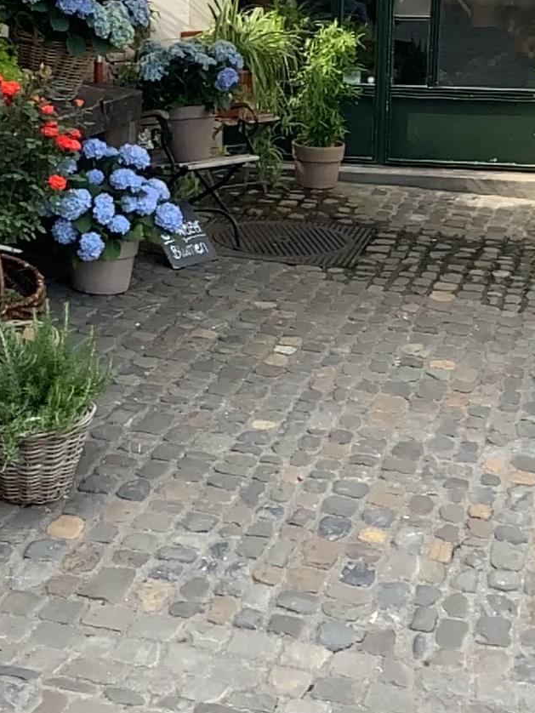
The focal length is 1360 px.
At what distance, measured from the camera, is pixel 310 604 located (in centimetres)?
319

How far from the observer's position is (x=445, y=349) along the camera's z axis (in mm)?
4921

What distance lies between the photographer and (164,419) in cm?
419

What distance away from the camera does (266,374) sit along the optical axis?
4592 mm

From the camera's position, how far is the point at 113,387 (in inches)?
174

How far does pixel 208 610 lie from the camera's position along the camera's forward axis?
3.14 meters

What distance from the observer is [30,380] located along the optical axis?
11.8 feet

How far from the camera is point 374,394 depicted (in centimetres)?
448

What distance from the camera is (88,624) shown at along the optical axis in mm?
3050
